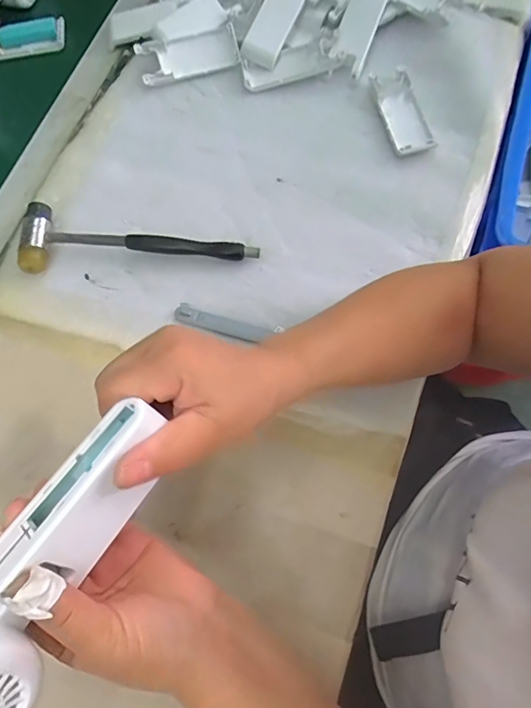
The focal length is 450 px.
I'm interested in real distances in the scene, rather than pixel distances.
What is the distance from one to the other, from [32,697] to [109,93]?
51.1 cm

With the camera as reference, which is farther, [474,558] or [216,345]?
[474,558]

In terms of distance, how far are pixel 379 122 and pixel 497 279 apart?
0.725 ft

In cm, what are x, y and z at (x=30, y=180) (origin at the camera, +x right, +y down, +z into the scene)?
(-23.3, -17.2, 44.4)

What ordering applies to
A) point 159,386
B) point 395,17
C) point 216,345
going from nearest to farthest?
point 159,386
point 216,345
point 395,17

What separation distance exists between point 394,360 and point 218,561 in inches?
8.06

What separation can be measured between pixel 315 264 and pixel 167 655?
1.048 feet

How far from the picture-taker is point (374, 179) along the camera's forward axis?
0.43 meters

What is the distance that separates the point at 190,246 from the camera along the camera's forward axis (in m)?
0.40

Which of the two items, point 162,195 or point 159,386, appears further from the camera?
point 162,195

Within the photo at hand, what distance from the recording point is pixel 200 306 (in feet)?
1.33

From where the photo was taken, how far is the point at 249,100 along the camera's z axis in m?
0.46

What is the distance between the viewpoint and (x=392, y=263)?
1.337 ft

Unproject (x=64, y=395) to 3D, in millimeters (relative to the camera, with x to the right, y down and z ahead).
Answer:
(-172, 36, 383)

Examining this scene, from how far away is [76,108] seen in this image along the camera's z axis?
0.47 metres

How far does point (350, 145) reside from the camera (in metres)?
0.45

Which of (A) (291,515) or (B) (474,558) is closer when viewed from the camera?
(B) (474,558)

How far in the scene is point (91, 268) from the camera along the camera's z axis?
0.42 m

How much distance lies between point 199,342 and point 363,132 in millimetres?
328

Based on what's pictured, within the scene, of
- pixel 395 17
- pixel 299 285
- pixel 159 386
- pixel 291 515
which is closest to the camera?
pixel 159 386

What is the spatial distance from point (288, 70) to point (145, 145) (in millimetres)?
167

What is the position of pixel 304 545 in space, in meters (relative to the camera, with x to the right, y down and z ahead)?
(0.031, 0.150, 0.349)

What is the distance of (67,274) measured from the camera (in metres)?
0.42
